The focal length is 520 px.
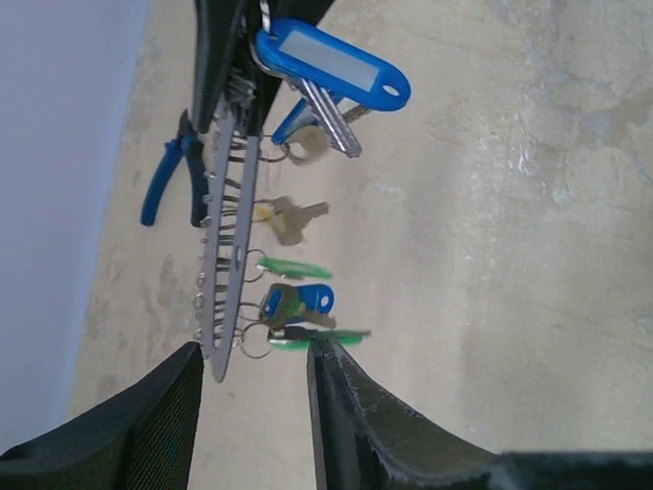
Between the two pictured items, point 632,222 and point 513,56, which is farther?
point 513,56

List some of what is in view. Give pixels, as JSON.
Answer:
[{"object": "keys", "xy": [297, 308]}, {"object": "keyring", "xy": [291, 221]}]

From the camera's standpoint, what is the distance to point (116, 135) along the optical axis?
2.513 ft

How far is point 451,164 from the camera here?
382 mm

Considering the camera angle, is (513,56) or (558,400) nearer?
(558,400)

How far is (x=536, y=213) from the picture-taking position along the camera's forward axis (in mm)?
338

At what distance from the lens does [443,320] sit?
0.361m

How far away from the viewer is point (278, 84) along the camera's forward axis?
17.5 centimetres

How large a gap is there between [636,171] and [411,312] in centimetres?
16.3

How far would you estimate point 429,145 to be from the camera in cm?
39.8

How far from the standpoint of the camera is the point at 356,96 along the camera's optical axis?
0.154 meters

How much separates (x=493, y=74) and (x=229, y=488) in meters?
0.404

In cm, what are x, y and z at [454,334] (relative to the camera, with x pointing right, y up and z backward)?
(8.5, -6.1, -35.4)

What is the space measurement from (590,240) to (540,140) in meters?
0.073

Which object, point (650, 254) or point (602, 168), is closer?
point (650, 254)

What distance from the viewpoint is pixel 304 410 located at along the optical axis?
420mm

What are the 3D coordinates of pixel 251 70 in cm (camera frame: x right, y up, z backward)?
(-2.5, 5.8, -17.1)

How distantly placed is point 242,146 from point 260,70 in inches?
1.44
